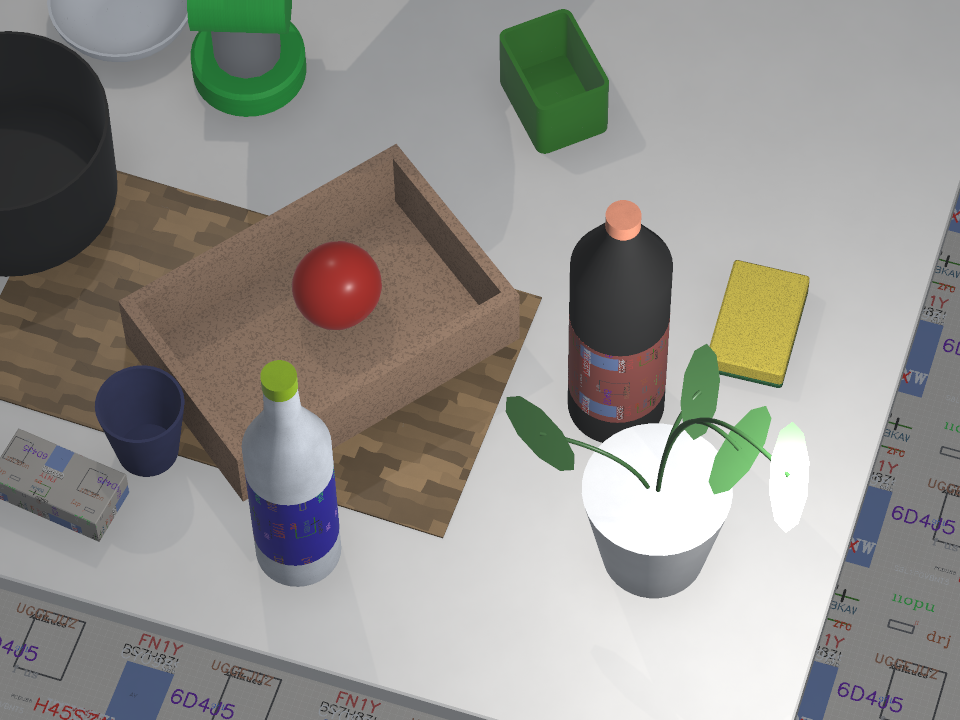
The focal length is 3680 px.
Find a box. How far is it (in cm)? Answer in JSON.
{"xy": [61, 485], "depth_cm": 325.8}
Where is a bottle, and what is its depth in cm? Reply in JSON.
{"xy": [291, 484], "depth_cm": 308.3}
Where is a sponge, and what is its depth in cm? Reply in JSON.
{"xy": [759, 323], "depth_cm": 334.6}
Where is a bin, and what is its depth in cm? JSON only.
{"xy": [554, 81], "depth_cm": 351.4}
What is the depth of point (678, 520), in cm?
313.9
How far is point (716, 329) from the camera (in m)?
3.34
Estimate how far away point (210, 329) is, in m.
3.37
